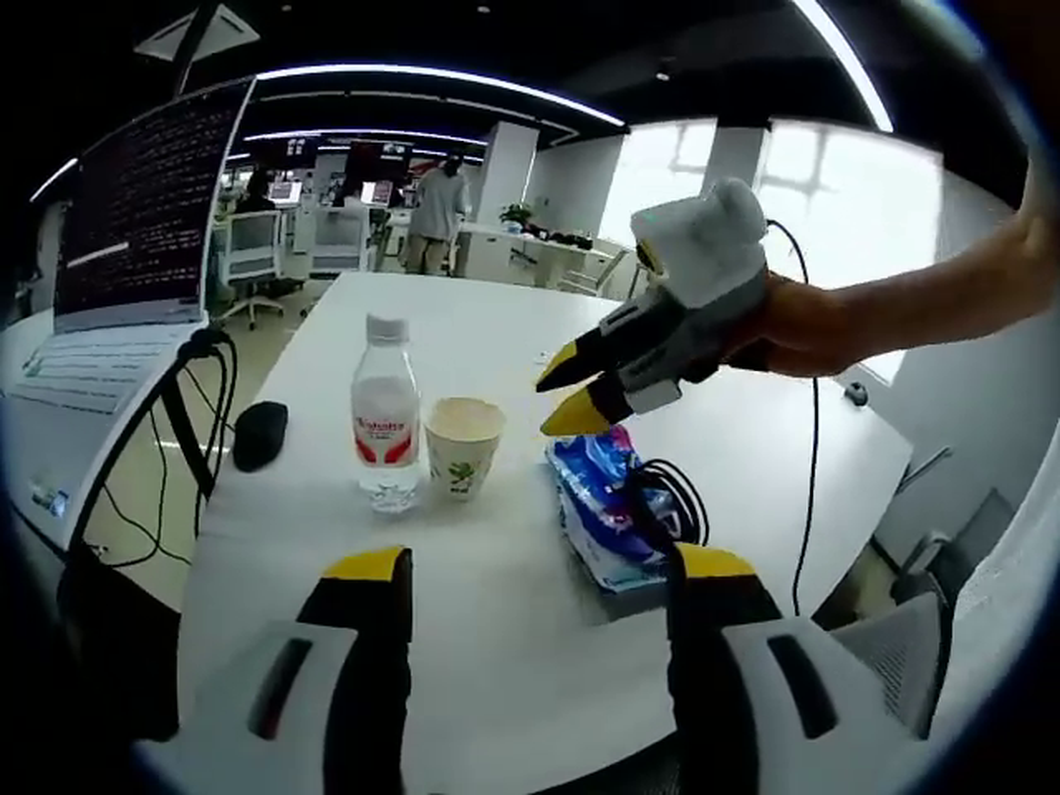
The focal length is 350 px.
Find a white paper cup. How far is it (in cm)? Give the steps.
Position in the image: (466, 426)
Opposite edges: (443, 491), (473, 400)
Span in the image = √((473 - 443)² + (491 - 400)²) = 96 px
Actual span ≈ 9.0 cm
Distance from the camera = focal length × actual span / span in the image = 350 × 9.0 / 96 = 32.8 cm
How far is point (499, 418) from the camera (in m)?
0.316
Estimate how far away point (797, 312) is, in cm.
16.5
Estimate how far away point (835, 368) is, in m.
0.170
